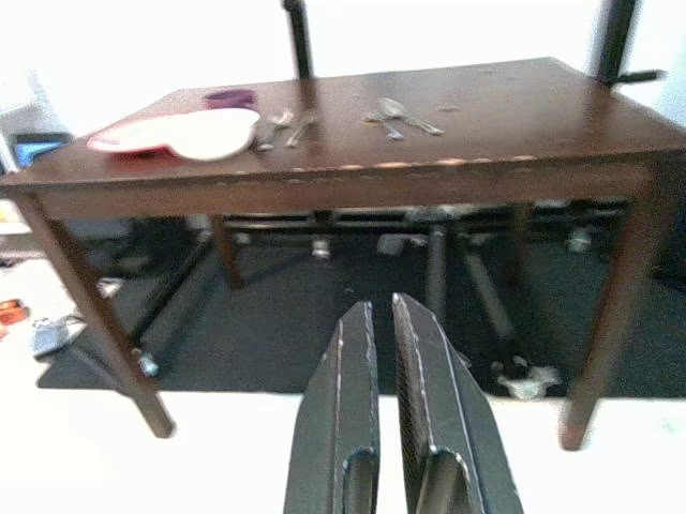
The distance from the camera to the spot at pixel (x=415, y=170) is 54.2 cm.
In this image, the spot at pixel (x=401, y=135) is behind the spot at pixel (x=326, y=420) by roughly 54.7 cm.
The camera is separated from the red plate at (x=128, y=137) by 71.6 cm.
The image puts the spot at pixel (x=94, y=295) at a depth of 75.8 cm.
